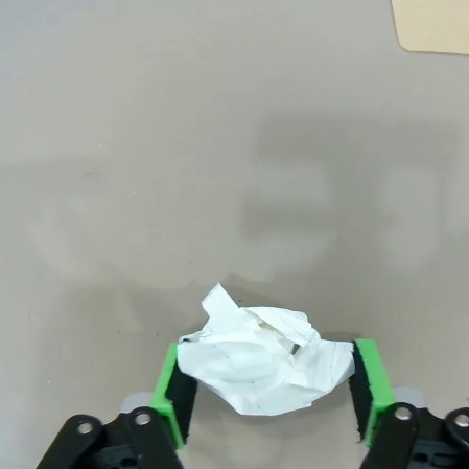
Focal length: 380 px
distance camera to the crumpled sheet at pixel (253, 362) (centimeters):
12.1
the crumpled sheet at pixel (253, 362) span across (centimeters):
4.8
